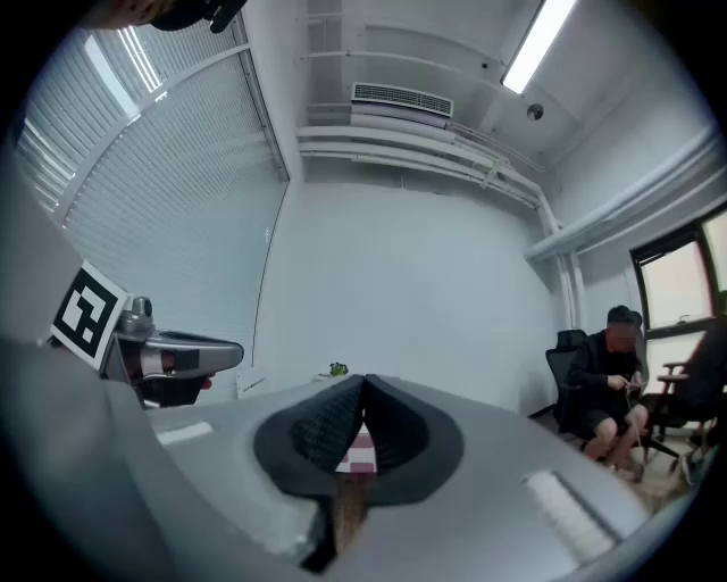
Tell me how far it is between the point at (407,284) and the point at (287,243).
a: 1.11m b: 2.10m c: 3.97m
a
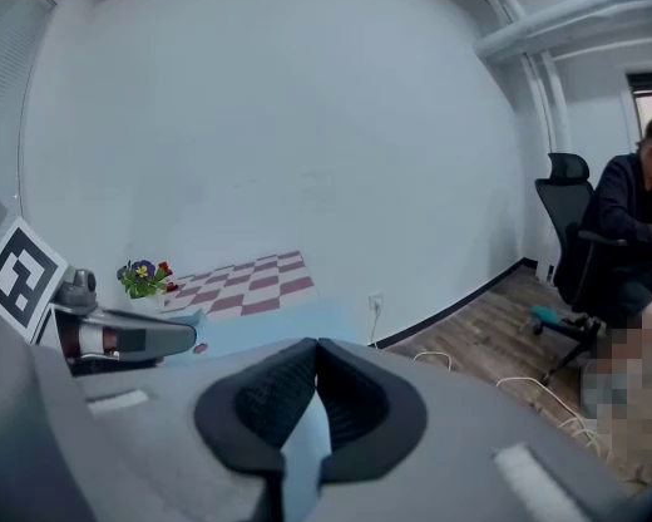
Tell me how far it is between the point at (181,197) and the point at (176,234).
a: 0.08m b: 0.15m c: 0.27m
b
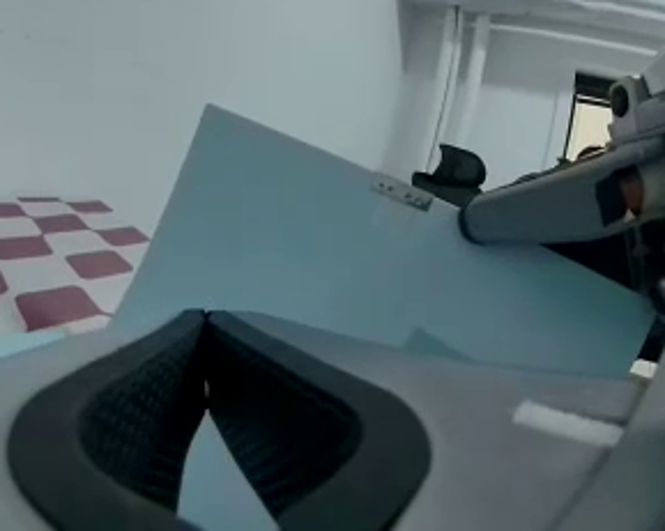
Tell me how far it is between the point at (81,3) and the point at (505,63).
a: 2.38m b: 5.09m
a
